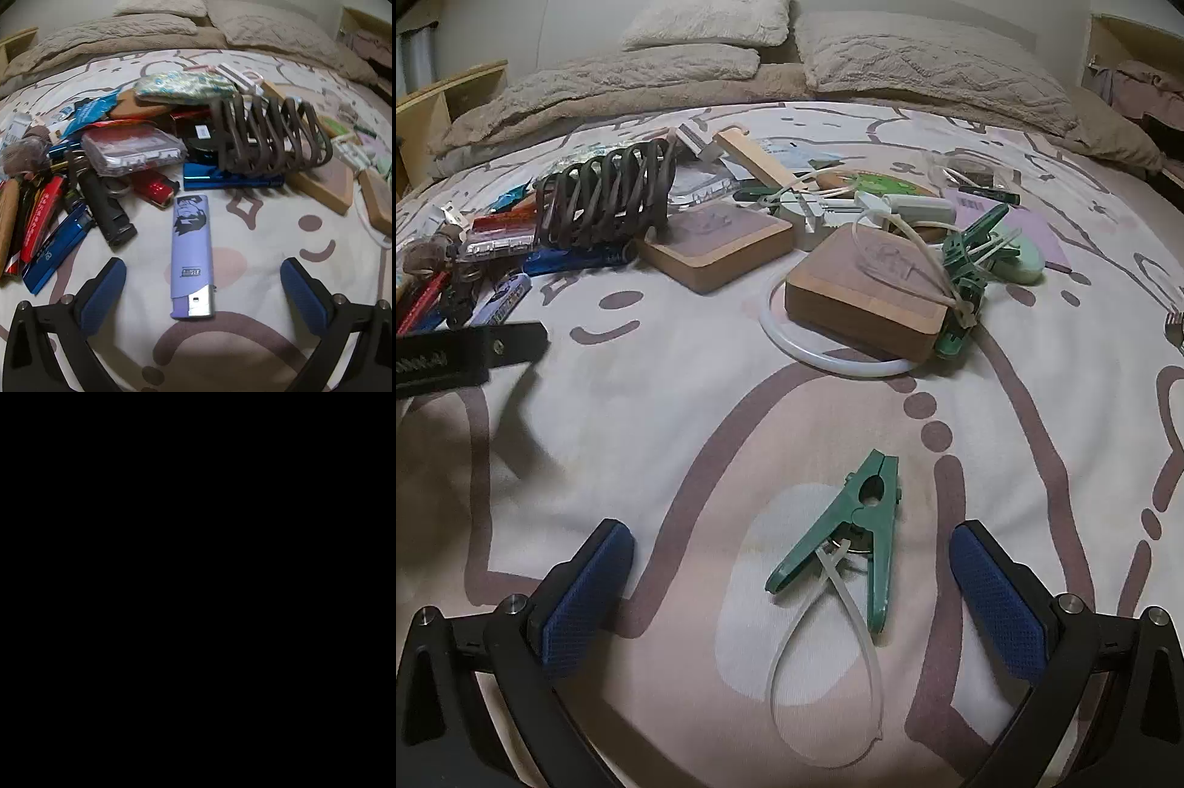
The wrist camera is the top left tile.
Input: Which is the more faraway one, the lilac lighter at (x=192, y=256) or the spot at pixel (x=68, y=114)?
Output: The spot at pixel (x=68, y=114)
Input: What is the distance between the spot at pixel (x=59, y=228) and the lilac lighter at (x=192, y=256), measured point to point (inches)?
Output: 4 in
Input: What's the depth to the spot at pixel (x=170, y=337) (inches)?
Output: 3 in
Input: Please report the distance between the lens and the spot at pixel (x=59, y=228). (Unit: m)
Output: 0.11 m
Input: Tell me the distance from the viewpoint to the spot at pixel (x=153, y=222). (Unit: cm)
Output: 12 cm
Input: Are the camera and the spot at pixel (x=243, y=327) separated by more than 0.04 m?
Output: Yes
